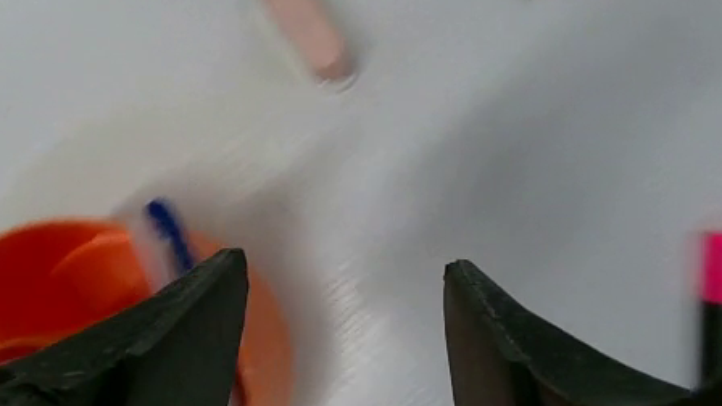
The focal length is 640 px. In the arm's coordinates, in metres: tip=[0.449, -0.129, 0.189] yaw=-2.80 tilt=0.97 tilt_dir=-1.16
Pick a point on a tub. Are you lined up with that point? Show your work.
Tub: pixel (5, 297)
Where the gripper would land, going straight down: (394, 259)
Offset right in the image ~ -0.160 m
Offset up in the image ~ -0.016 m
Image right, in the arm's axes = (cos(yaw), sin(yaw)) = (cos(-2.80), sin(-2.80)) = (-0.942, -0.335)
Image up, in the arm's axes = (-sin(yaw), cos(yaw)) = (0.335, -0.942)
Move = offset right * image right + offset up * image up = -0.160 * (-0.942, -0.335) + (-0.016) * (0.335, -0.942) = (0.145, 0.069) m
New position = tip + move = (0.449, -0.129) + (0.145, 0.069) = (0.594, -0.060) m
Distance to move = sqrt(0.145**2 + 0.069**2) = 0.161 m
Lined up (within 0.02 m)? 0.161 >= 0.02, so no
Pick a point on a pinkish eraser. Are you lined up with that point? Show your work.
Pinkish eraser: pixel (307, 47)
Where the gripper would land, going straight down: (394, 259)
Offset right in the image ~ -0.038 m
Offset up in the image ~ 0.101 m
Image right, in the arm's axes = (cos(yaw), sin(yaw)) = (cos(-2.80), sin(-2.80)) = (-0.942, -0.335)
Image up, in the arm's axes = (-sin(yaw), cos(yaw)) = (0.335, -0.942)
Move = offset right * image right + offset up * image up = -0.038 * (-0.942, -0.335) + 0.101 * (0.335, -0.942) = (0.070, -0.082) m
New position = tip + move = (0.449, -0.129) + (0.070, -0.082) = (0.519, -0.211) m
Distance to move = sqrt(0.070**2 + (-0.082)**2) = 0.108 m
Lined up (within 0.02 m)? 0.108 >= 0.02, so no
